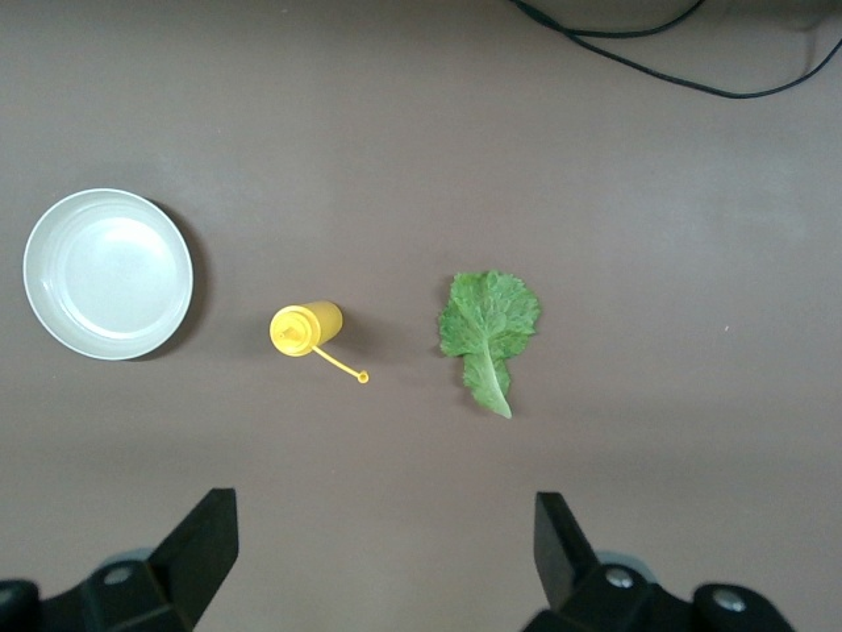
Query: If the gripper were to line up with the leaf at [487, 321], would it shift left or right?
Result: Right, as far as I can tell.
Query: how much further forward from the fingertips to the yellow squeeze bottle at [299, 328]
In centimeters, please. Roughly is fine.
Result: Around 31 cm to go.
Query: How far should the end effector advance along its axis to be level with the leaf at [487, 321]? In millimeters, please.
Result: Approximately 433 mm.
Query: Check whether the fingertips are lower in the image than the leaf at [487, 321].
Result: Yes.
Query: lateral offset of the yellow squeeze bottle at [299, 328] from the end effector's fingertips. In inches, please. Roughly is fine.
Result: Just about 4 in to the left.
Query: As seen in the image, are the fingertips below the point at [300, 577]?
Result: No.
